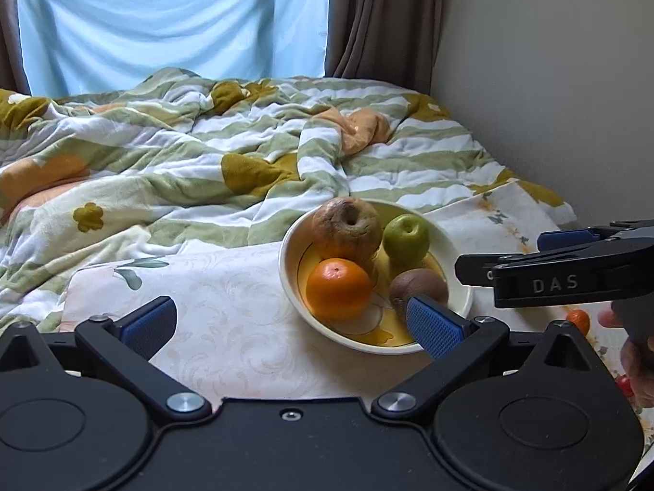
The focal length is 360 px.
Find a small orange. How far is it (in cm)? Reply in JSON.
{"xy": [338, 290], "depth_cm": 30.0}
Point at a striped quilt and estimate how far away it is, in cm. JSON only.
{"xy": [41, 190], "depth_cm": 69.3}
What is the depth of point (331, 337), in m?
0.28
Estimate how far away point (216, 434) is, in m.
0.05
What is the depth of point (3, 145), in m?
0.73
